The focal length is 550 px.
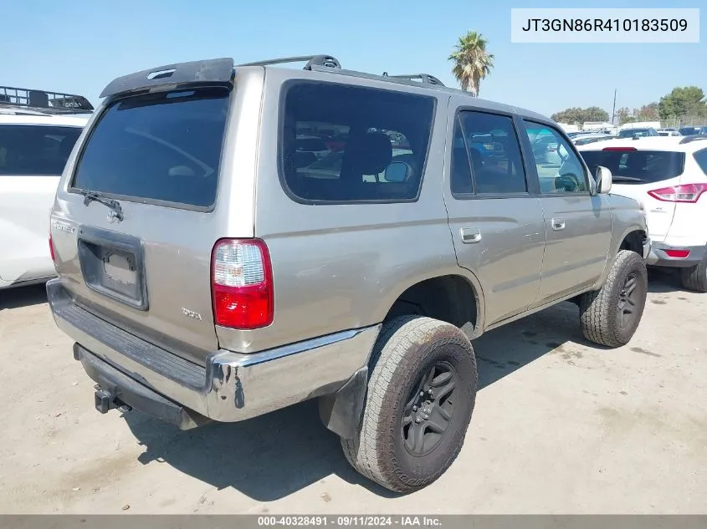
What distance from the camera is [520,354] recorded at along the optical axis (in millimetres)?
4523

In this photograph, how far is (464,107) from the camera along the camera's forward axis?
3041mm

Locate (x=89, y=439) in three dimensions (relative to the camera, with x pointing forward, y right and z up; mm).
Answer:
(3170, -1524, -1011)

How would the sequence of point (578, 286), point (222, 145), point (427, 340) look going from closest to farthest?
point (222, 145) < point (427, 340) < point (578, 286)

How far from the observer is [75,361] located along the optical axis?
4180 mm

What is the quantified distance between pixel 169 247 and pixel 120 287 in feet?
1.67

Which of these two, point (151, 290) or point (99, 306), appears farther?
point (99, 306)

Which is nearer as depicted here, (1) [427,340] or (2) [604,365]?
(1) [427,340]

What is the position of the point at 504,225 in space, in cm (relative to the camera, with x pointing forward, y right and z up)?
(310, 86, 22)

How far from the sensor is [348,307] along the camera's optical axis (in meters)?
2.27

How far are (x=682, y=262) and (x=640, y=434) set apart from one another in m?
3.35

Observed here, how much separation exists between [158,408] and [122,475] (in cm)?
84

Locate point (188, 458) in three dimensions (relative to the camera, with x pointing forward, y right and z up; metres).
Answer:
(3.00, -0.90, -1.06)

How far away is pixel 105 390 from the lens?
8.39 feet

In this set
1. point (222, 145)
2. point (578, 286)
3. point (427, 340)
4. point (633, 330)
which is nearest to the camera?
point (222, 145)

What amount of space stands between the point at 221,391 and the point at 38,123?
188 inches

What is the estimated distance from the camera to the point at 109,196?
2.58m

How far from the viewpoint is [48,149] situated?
5500 millimetres

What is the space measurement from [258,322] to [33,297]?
4870 millimetres

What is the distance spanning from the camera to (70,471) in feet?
9.39

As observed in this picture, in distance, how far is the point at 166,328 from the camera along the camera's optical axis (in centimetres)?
229

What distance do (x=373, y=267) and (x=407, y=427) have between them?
2.94ft

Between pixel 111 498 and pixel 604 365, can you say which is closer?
pixel 111 498
